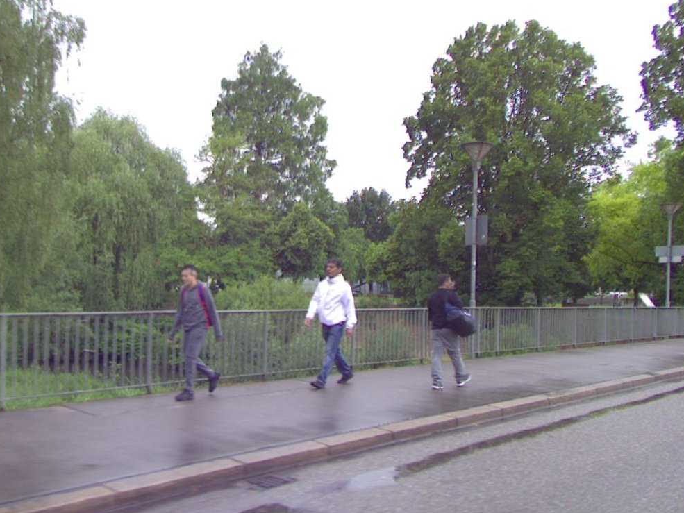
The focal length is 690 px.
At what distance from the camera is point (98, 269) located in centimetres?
5104

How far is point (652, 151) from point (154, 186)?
43.8 meters

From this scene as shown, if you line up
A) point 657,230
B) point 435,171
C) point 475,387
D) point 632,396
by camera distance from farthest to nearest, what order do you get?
point 657,230 > point 435,171 > point 632,396 > point 475,387

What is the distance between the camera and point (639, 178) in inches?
2938

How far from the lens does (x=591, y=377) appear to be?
39.5ft

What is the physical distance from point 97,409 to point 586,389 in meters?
15.7

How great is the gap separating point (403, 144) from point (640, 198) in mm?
23653

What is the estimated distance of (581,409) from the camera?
9.31m

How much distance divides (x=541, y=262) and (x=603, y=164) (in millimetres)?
7296

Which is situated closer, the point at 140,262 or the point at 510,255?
the point at 510,255

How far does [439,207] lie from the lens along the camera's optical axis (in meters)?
49.9

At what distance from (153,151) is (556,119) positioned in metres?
35.4

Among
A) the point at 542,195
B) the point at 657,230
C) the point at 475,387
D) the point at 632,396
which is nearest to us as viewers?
the point at 475,387

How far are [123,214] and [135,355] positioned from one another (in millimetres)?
53302

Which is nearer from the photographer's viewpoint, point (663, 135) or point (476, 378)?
point (476, 378)

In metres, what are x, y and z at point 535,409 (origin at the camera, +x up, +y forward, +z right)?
(-1.87, 9.19, 2.37)

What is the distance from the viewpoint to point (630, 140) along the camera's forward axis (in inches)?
2126

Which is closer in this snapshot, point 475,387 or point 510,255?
point 475,387

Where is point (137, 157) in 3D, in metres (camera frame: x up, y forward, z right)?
(9.09, 63.37, -19.37)

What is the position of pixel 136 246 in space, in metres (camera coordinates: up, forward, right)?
(0.88, 59.95, -18.43)

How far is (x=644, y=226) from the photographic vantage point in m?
65.2

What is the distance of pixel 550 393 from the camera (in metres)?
9.85

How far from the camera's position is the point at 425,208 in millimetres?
52154
